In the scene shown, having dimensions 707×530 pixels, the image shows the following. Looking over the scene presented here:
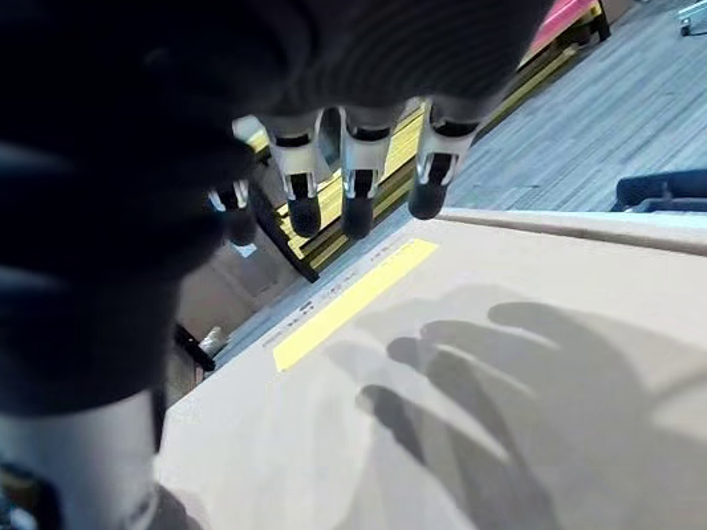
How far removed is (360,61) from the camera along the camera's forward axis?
87mm

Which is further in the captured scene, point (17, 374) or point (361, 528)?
point (361, 528)

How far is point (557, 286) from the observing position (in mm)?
189

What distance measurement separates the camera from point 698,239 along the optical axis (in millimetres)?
161

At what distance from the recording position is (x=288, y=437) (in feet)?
0.647

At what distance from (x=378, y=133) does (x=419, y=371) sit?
105 millimetres

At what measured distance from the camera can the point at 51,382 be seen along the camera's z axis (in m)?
0.059

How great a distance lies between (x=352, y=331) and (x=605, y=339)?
13.3cm

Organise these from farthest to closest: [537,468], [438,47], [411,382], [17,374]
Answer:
[411,382]
[537,468]
[438,47]
[17,374]

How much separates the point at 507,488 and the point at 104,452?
110mm

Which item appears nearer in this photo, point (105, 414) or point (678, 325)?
point (105, 414)

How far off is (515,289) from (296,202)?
11.0cm

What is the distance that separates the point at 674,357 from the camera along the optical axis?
133 millimetres

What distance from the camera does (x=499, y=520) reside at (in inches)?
4.59

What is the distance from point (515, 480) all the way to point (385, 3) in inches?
4.98

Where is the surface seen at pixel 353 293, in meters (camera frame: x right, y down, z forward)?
(0.000, 0.020, 0.295)

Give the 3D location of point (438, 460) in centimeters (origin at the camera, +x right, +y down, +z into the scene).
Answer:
(2.9, 6.8, 14.3)

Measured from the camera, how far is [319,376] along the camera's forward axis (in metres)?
0.230

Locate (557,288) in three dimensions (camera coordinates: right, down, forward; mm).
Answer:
(87, 10, 189)

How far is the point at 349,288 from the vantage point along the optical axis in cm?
31.0

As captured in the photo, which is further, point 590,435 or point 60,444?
point 590,435

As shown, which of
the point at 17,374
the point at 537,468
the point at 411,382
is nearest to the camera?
the point at 17,374
